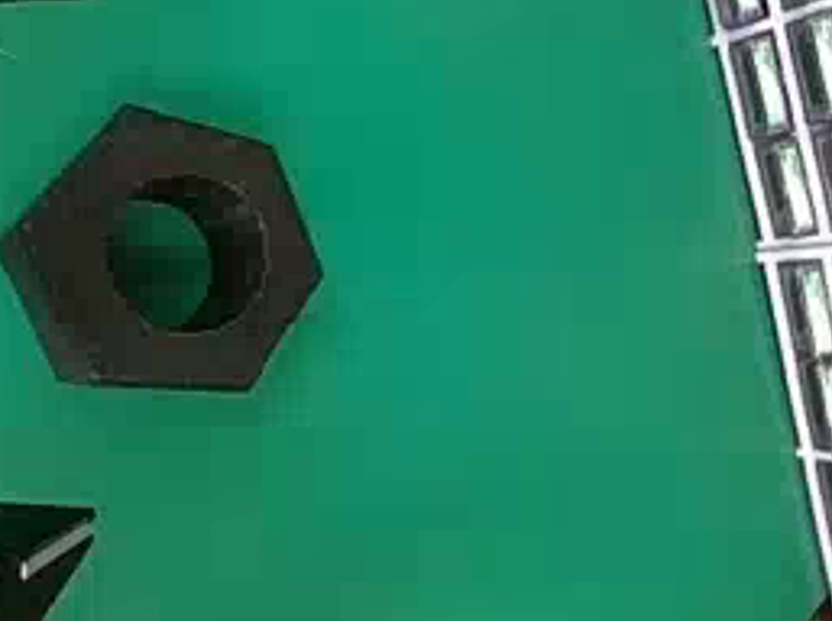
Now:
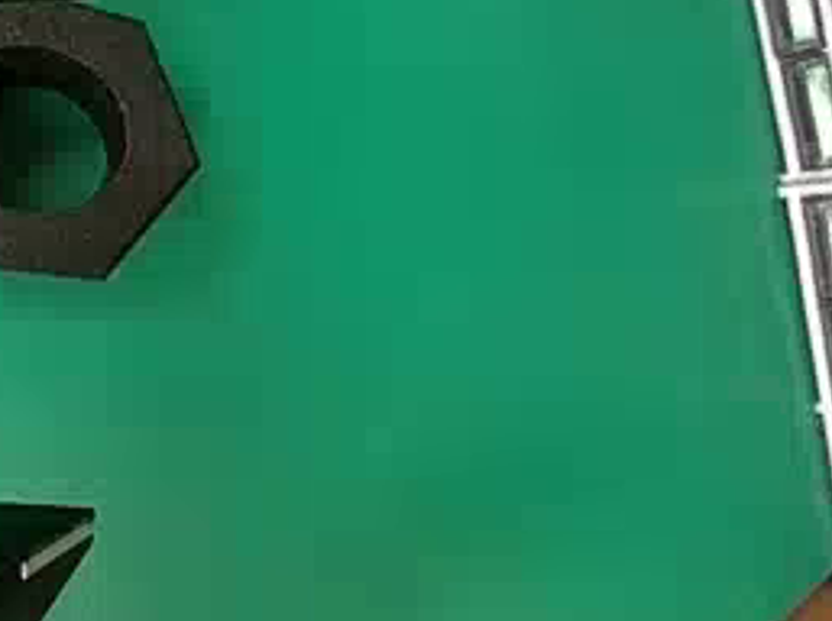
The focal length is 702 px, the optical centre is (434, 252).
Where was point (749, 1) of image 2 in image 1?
[724, 89]
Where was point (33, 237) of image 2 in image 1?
[189, 356]
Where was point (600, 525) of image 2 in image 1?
[633, 582]
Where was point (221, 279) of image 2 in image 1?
[310, 374]
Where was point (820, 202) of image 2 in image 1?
[795, 267]
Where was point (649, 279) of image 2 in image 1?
[659, 345]
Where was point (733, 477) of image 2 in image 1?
[735, 524]
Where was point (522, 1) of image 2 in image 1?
[547, 97]
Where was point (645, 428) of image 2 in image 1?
[664, 485]
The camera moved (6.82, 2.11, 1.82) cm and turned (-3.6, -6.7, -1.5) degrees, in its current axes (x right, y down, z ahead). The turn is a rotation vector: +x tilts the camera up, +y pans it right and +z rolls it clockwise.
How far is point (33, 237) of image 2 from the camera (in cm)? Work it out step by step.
Same point in image 1: (189, 356)
Lens distortion: small
Without the rotation = (189, 356) rotated by (3.6, 6.7, 1.5) degrees = (277, 303)
Parallax in x = 277 - 33 = 244 px
Pixels from centre = 277 - 434 = -157 px
Depth = (focal length * move right - pixels from centre * move ahead) / parallax = (702 * 6.82 - (-157) * 1.82) / 244 = (4787.64 - (-285.74)) / 244 = 5073.38 / 244 = 20.8 cm
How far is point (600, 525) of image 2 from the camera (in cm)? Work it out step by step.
Same point in image 1: (633, 582)
Lens distortion: small
Without the rotation = (633, 582) rotated by (3.6, 6.7, 1.5) degrees = (710, 548)
Parallax in x = 710 - 600 = 110 px
Pixels from centre = 710 - 434 = 276 px
Depth = (focal length * move right - pixels from centre * move ahead) / parallax = (702 * 6.82 - 276 * 1.82) / 110 = (4787.64 - 502.32) / 110 = 4285.32 / 110 = 39.0 cm
